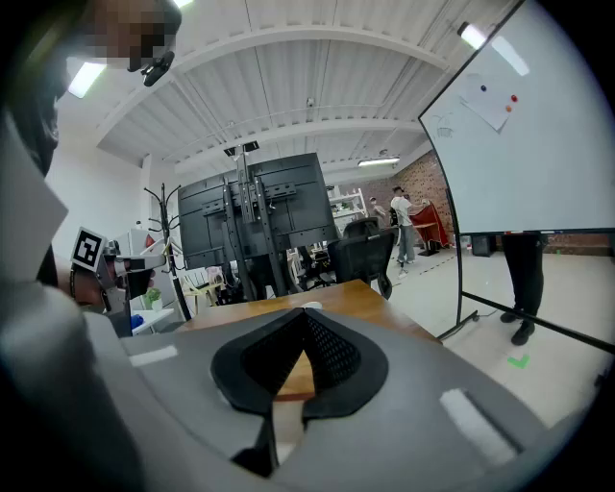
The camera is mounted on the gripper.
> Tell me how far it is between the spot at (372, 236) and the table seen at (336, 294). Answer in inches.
18.9
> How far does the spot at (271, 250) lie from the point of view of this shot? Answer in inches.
32.4
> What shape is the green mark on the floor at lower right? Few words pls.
L-shaped, like a check mark
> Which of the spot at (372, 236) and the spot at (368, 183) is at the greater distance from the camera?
spot at (368, 183)
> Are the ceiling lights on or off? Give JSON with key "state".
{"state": "on"}
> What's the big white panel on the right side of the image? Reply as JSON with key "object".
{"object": "whiteboard"}
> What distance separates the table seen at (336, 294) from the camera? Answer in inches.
26.0
